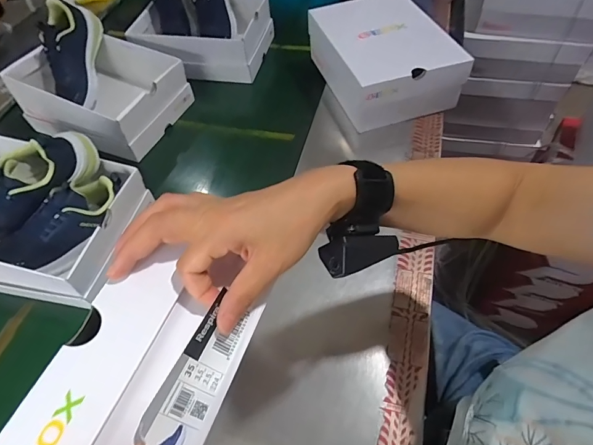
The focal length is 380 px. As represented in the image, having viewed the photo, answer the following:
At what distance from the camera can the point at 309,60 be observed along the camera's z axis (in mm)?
1036

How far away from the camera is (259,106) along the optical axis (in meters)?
0.959

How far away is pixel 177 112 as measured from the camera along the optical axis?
91.7cm

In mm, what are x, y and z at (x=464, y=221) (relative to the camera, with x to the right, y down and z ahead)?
(161, -1, 361)

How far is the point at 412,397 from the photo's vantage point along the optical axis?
48.8cm

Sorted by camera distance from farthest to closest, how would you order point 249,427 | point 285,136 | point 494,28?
point 494,28 → point 285,136 → point 249,427

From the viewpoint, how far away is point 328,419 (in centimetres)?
48.0

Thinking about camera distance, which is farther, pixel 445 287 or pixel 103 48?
pixel 445 287

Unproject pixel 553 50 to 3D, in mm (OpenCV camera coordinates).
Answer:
(702, -471, 1041)

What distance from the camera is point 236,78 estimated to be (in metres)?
0.988

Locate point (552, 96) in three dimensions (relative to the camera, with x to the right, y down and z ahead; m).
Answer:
(0.766, -0.378, 1.139)

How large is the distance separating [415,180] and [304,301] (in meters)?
0.303

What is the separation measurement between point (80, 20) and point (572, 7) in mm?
1188

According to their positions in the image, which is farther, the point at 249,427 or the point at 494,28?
the point at 494,28

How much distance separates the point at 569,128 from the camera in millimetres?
956

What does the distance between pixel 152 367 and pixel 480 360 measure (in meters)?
0.513

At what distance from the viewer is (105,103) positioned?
0.948m

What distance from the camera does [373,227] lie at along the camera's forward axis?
1.047 feet

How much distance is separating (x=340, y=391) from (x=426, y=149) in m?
0.506

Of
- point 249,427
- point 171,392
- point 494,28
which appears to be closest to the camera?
point 171,392

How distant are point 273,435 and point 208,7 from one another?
1007 millimetres

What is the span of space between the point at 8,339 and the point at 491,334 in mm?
805

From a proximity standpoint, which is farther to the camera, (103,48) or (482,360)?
(103,48)
